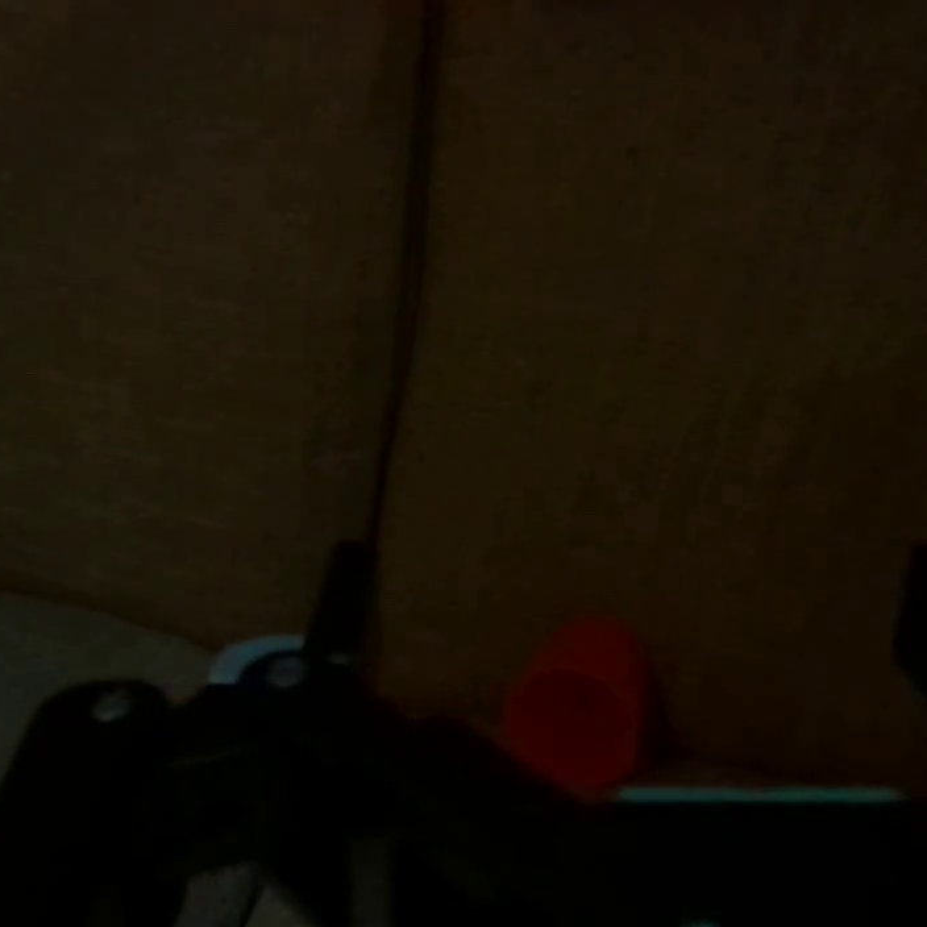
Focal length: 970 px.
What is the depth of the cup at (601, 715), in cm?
57.9
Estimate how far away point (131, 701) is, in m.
0.108
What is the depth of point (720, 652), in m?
0.571
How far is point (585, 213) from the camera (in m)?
0.529
